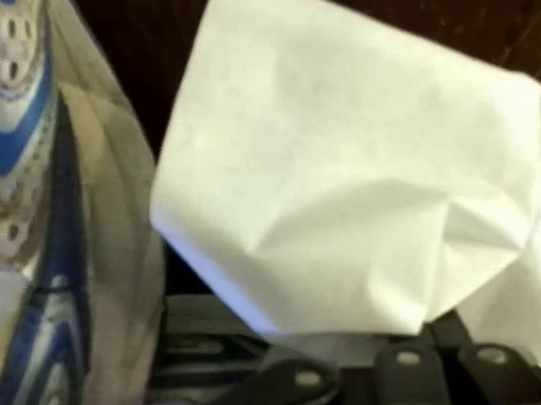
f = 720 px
depth reading for the napkin at pixel (362, 156)	14.7 cm.
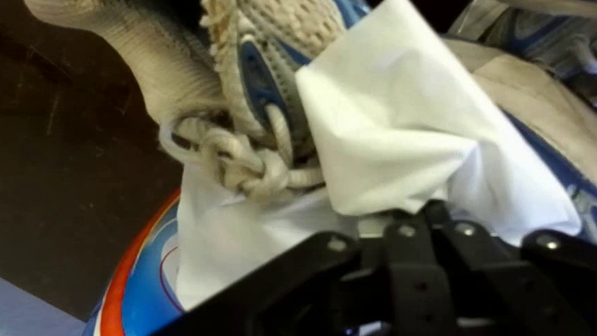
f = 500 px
depth reading for the point at (441, 297)	9.4 cm.
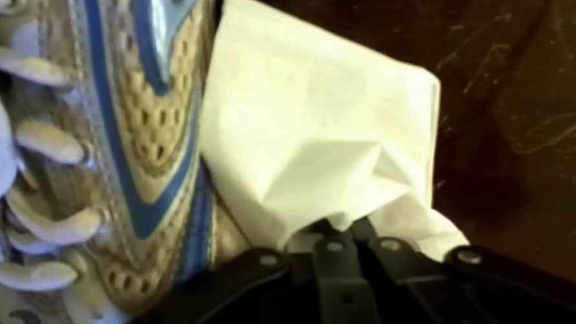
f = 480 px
depth reading for the point at (370, 100)	14.8 cm.
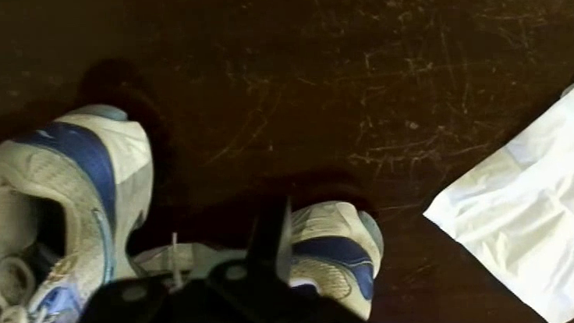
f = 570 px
depth reading for the point at (266, 47)	44.0 cm.
